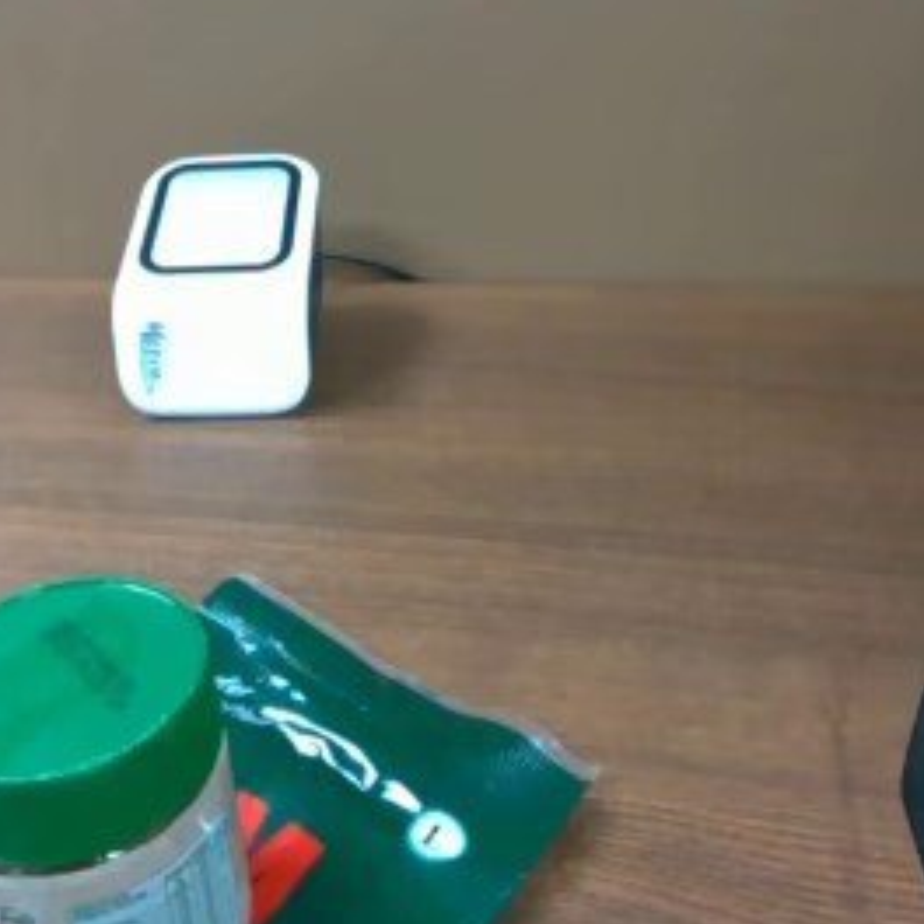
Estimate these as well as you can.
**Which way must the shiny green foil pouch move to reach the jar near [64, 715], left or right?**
left

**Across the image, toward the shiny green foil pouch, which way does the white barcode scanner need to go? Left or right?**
right

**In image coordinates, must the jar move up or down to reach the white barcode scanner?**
up

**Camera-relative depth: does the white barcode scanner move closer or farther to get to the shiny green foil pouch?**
closer

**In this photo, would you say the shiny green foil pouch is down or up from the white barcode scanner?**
down

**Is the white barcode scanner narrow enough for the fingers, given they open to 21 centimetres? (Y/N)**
Y

